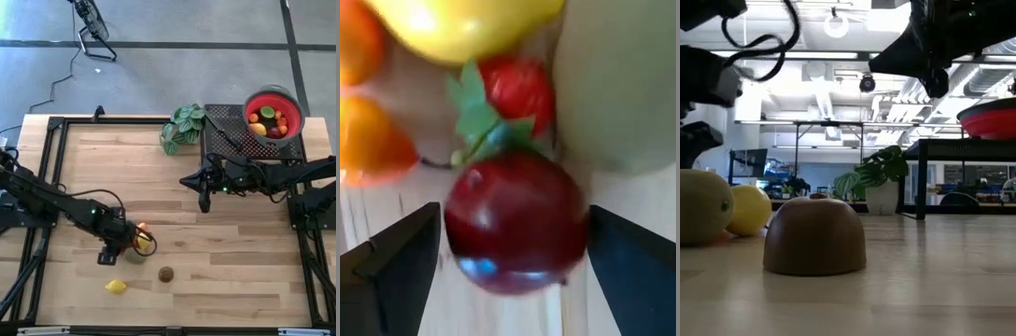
Test item: indicate whether the yellow fruit at (465, 22) is located left or right of the gripper. Tell me briefly.
=> Pretty sure it's left.
Is the dark red round fruit at (516, 224) within a radius of 1 centimeter around the gripper fingertips?
=> No.
how far the strawberry at (516, 89) from gripper fingers
Tell me briefly.
=> The strawberry at (516, 89) is 4.7 centimeters away.
Where along the depth axis is the yellow fruit at (465, 22), counting from the camera? Tell me briefly.
=> Roughly 8.3 centimeters.
